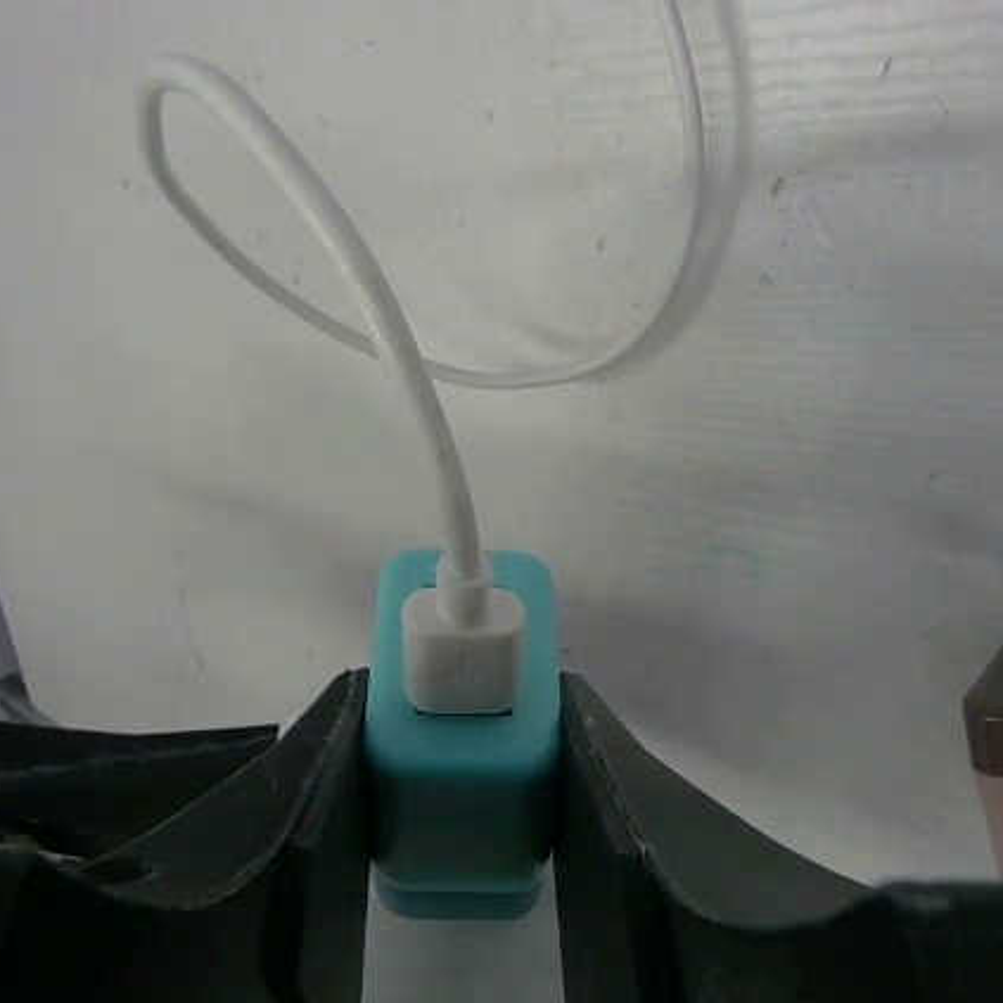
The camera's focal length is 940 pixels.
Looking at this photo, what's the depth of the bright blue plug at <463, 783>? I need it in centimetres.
Around 10.6 centimetres

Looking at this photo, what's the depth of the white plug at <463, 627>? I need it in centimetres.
Around 11.8 centimetres

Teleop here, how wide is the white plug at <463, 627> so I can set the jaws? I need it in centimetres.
Around 1.5 centimetres

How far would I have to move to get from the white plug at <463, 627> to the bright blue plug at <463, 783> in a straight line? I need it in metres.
Around 0.021 metres

